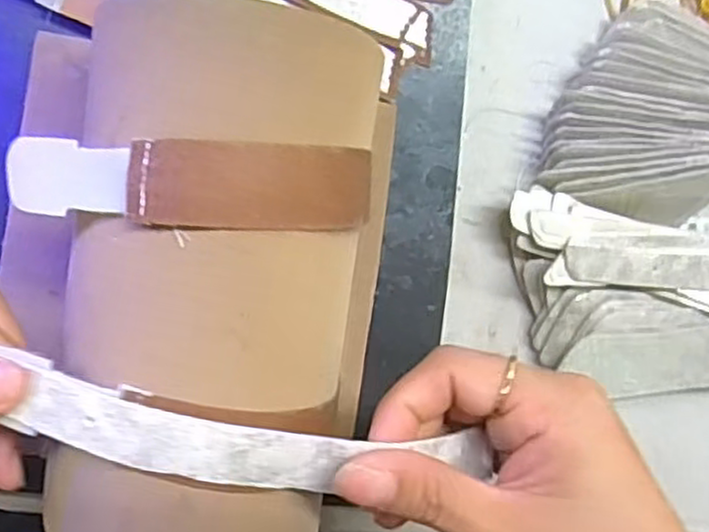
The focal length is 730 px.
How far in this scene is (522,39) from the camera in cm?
38.0

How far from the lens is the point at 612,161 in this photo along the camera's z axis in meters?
0.358

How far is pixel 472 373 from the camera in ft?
0.750

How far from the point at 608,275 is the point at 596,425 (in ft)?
0.510

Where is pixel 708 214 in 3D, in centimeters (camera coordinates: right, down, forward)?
(18.6, -2.8, 40.4)

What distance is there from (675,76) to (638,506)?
0.222 meters

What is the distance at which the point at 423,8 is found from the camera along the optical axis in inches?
13.40

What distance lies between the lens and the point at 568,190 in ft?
1.197

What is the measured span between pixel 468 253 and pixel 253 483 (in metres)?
0.202

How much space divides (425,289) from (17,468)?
0.197m

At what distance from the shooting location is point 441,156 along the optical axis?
0.351m

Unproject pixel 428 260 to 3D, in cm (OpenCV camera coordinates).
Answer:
(3.4, -0.3, 35.4)

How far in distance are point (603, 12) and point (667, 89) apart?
5.9 cm

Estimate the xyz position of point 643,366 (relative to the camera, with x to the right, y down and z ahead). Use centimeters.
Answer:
(14.3, 5.0, 37.9)

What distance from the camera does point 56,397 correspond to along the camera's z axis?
0.211 m

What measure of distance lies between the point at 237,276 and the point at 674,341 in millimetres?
258

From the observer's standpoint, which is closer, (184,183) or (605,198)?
(184,183)

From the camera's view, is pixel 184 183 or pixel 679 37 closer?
pixel 184 183

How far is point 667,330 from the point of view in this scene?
14.81 inches

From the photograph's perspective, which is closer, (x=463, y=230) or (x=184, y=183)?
(x=184, y=183)

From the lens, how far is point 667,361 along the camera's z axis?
380mm
